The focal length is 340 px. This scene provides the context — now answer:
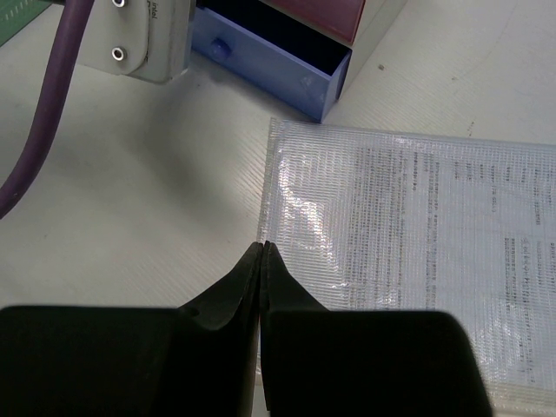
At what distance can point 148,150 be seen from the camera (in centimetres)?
33.4

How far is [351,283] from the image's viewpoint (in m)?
0.300

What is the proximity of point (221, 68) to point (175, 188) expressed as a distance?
0.135m

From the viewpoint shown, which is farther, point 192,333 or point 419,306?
point 419,306

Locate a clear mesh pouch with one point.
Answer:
(417, 235)

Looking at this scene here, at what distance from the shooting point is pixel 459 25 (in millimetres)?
353

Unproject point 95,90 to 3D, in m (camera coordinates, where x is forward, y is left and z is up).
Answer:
(0.350, 0.190, 0.128)

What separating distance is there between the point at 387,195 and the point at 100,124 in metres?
0.292

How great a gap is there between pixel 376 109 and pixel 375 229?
122 millimetres

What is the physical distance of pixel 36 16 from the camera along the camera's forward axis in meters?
0.370

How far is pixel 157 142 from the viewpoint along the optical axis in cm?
33.6

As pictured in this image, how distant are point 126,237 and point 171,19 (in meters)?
0.232

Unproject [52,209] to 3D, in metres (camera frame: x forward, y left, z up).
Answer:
(0.325, 0.218, 0.004)

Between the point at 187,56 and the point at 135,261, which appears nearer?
the point at 187,56

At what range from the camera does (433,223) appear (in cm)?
30.9

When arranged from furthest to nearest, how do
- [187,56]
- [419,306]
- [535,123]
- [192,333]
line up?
[535,123], [419,306], [187,56], [192,333]

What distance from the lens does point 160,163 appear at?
331 mm

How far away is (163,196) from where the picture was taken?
1.063 feet
